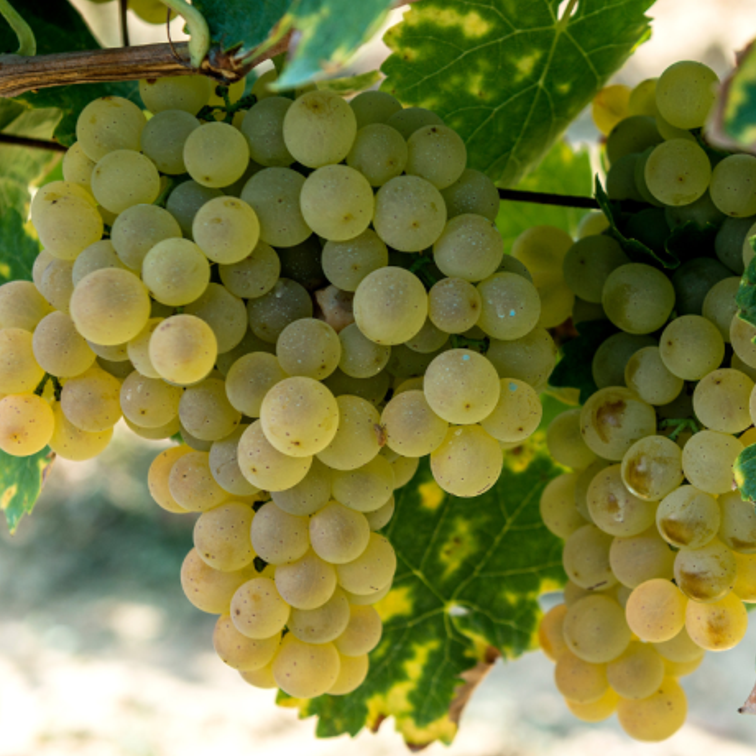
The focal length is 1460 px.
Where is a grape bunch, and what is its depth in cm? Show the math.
Pixel: (669, 421)
Opposite edges: (645, 740), (694, 63)
Span in the image = sqrt((694 - 645)^2 + (740 - 63)^2) = 679 px
True span: about 14.1 cm
Distance = focal length * true span / span in the image = 1460 * 14.1 / 679 = 30.3 cm
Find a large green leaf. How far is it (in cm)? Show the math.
Pixel: (454, 597)
Opposite edges: (357, 732), (541, 439)
Span in the image = sqrt((541 - 357)^2 + (732 - 439)^2) = 346 px
True span: about 8.6 cm
Distance = focal length * true span / span in the image = 1460 * 8.6 / 346 = 36.3 cm
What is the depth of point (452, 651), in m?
0.362
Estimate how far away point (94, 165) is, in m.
0.291
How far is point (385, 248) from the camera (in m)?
0.286
